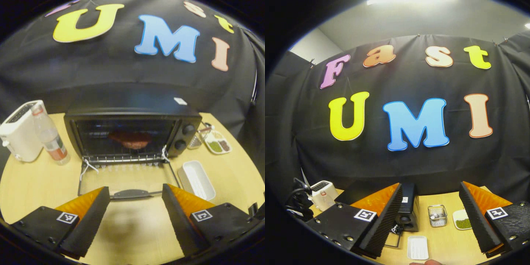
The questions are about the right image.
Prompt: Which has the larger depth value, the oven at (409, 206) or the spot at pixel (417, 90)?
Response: The spot at pixel (417, 90)

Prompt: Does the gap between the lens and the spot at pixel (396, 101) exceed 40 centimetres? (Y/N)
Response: Y

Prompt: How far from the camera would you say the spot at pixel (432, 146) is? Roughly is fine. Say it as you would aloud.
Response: Sixty-one centimetres

